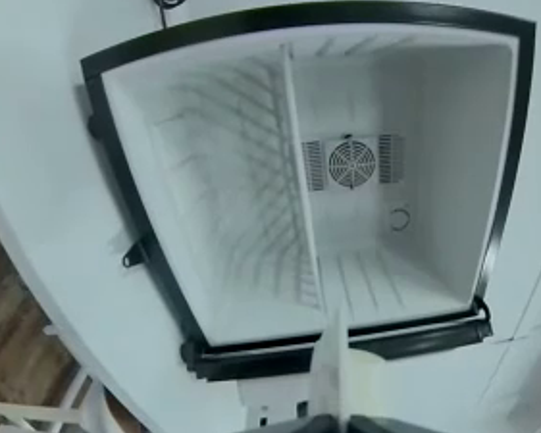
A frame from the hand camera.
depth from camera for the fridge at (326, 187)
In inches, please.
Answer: 21 inches
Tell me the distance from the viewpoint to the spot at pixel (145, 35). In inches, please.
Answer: 10 inches
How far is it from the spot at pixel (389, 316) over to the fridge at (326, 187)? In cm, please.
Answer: 25 centimeters
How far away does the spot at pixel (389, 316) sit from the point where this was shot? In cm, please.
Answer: 38 centimeters
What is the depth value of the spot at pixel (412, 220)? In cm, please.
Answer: 53 centimeters
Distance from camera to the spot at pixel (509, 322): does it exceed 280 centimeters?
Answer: no
